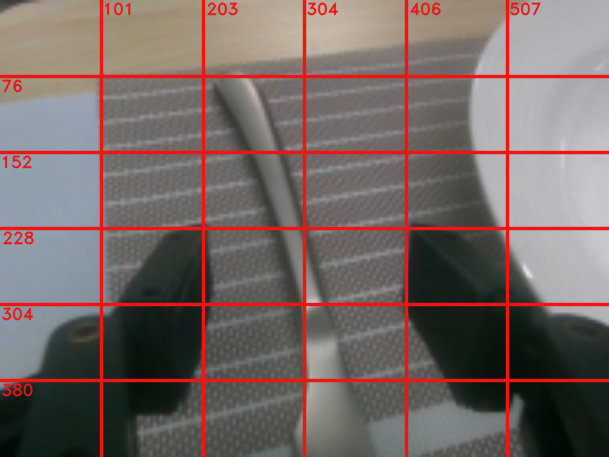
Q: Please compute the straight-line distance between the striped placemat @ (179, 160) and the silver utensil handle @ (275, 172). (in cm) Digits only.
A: 3.7
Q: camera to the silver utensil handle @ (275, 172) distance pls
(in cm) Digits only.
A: 15.6
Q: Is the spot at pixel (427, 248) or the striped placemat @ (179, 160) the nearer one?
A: spot at pixel (427, 248)
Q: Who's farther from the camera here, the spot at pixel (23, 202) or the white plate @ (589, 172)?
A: white plate @ (589, 172)
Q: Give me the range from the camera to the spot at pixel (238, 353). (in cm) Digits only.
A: 12.6
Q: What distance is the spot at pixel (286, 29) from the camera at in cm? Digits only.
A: 20.8
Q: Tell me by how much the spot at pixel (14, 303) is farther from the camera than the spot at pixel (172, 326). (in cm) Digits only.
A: 5.5
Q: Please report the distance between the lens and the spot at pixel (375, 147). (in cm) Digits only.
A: 17.1
